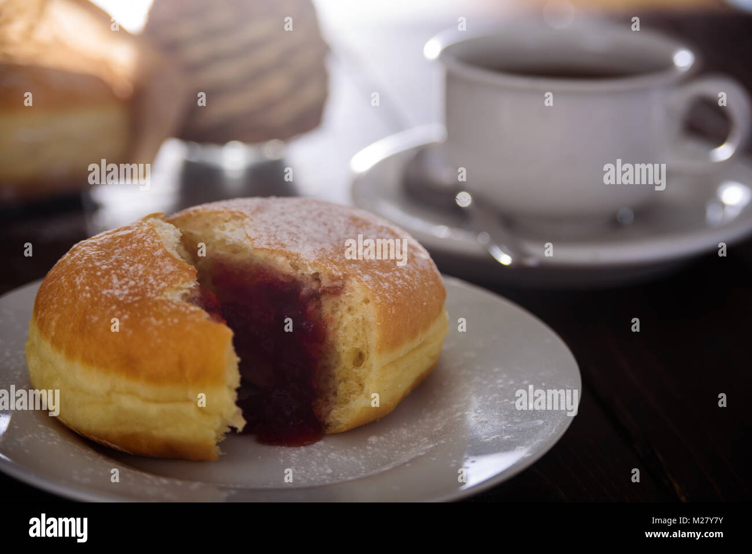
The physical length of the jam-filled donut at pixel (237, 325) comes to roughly 103mm.
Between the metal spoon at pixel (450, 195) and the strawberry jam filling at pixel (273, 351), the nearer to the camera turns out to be the strawberry jam filling.
